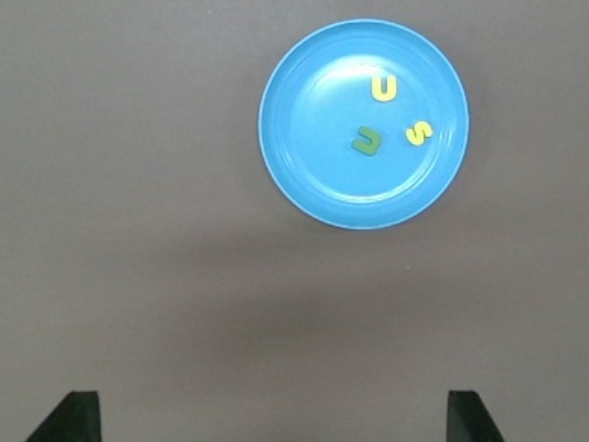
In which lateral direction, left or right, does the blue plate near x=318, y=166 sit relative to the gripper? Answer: right
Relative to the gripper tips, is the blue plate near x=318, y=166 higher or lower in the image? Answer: higher
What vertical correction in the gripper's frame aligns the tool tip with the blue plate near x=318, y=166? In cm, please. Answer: up by 4.1 centimetres
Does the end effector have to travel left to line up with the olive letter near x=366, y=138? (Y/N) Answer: N
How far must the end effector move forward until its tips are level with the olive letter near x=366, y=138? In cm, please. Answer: 41.5 centimetres
